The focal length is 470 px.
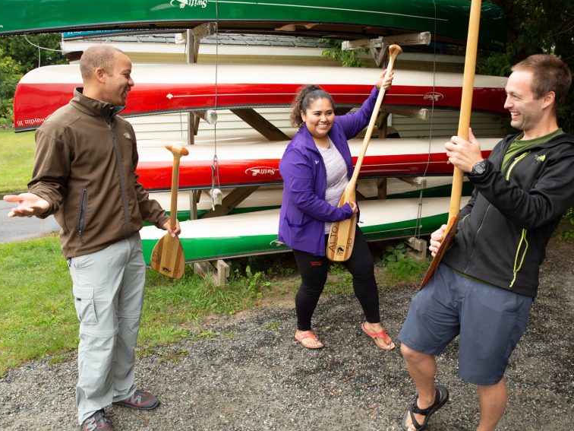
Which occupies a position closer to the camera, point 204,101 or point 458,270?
point 458,270

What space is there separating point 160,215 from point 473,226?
1733mm

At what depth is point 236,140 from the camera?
5.49 meters

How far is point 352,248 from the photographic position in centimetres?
322

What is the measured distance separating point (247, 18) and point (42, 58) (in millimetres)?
30538

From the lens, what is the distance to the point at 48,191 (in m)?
2.11

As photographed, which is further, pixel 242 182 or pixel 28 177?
pixel 28 177

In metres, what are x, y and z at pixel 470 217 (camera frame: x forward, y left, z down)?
(2.13, -0.84, 0.01)

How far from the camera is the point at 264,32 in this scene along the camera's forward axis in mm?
5129

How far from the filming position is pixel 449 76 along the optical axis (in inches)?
213

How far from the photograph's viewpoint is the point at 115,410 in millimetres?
2754

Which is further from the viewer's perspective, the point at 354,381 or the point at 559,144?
the point at 354,381

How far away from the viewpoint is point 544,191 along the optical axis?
5.81 feet

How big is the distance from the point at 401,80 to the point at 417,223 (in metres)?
1.56

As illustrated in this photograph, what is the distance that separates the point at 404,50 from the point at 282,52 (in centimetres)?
181

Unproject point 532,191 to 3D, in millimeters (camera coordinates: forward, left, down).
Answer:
(1802, -956, -91)

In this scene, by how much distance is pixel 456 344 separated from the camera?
344cm

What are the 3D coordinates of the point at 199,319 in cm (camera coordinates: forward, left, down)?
(386, 73, 86)

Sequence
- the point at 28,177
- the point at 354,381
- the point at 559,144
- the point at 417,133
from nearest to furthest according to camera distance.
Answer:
the point at 559,144 → the point at 354,381 → the point at 417,133 → the point at 28,177

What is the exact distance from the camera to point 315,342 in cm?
343

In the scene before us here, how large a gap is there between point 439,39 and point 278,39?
89.0 inches

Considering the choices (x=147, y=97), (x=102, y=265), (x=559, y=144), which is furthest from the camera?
(x=147, y=97)

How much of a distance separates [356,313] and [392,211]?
1606 millimetres
